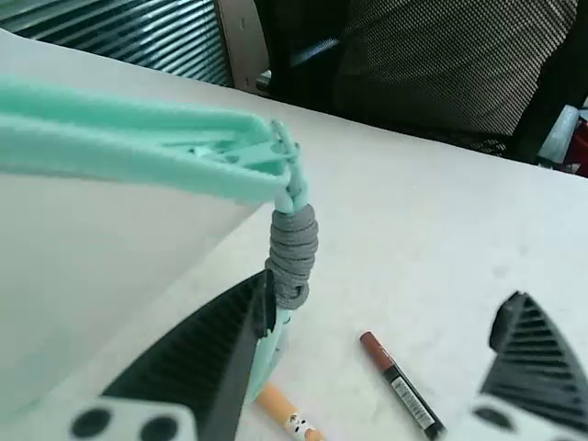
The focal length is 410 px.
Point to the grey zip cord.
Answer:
[294, 253]

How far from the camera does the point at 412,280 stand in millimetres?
301

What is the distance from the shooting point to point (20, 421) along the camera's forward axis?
22.0 cm

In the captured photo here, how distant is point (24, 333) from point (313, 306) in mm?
182

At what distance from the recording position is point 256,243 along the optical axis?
0.317 m

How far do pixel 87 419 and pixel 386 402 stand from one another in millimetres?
198

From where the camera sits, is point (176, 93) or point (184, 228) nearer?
point (184, 228)

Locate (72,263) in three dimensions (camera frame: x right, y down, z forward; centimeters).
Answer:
(-16.4, 3.0, 29.6)

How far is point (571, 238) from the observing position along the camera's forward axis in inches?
13.32

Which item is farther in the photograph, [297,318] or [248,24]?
[248,24]

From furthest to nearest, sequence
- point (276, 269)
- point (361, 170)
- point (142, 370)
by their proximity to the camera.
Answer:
point (361, 170) > point (276, 269) > point (142, 370)

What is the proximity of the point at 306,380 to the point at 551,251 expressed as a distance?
0.731 feet

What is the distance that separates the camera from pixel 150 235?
0.318 metres

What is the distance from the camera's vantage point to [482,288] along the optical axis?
301 mm

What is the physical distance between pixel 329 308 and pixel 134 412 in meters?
0.210

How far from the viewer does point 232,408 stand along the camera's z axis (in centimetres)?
9.9

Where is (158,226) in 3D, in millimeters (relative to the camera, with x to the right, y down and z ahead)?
(-113, 4, 324)

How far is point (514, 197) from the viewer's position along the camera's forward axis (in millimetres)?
369
